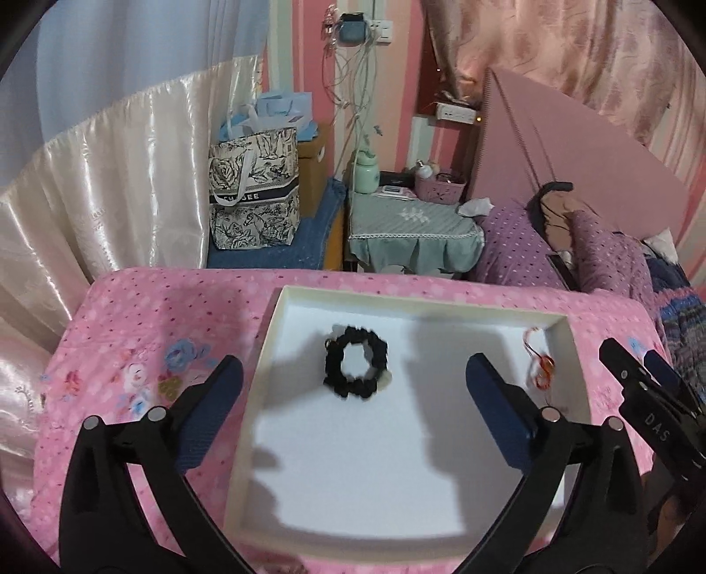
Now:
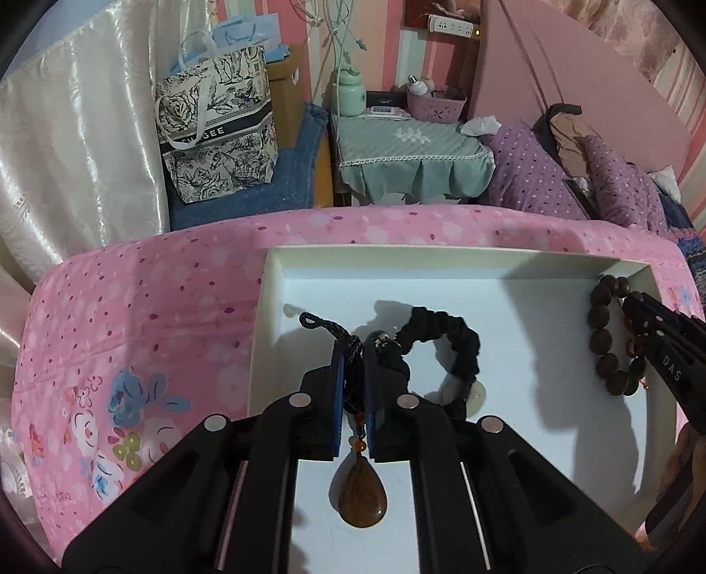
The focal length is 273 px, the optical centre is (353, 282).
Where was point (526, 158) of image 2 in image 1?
[513, 236]
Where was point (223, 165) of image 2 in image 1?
[254, 224]
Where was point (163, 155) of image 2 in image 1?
[208, 206]
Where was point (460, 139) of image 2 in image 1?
[456, 220]
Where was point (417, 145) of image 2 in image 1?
[417, 224]
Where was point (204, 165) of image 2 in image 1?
[239, 221]
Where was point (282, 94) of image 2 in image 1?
[308, 170]
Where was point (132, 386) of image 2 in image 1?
[187, 348]
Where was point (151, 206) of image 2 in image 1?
[196, 246]
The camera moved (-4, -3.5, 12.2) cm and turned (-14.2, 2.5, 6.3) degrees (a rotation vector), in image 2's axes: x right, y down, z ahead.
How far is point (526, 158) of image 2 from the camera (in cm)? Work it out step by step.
Same point in image 1: (513, 236)
Lens distortion: too large to triangulate
Depth by eye ≈ 62.3 cm
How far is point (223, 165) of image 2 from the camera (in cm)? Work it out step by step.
Same point in image 1: (254, 224)
Lens distortion: too large to triangulate
Depth by eye ≈ 51.7 cm
